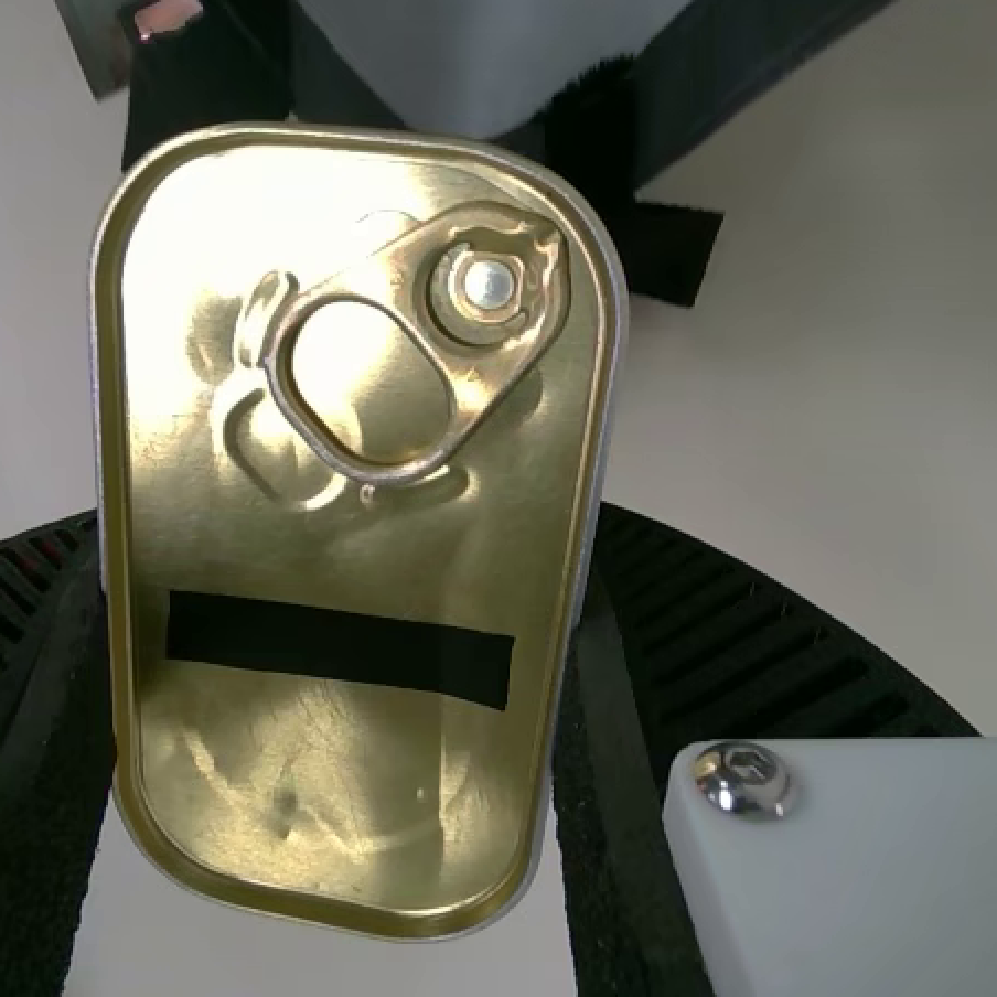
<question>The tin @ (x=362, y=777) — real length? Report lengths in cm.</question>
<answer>My estimate is 8.9 cm.</answer>
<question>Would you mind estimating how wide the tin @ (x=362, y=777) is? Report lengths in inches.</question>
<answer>Probably around 2.1 in.</answer>
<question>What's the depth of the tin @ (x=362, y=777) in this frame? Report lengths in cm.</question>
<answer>Maybe 9.8 cm.</answer>
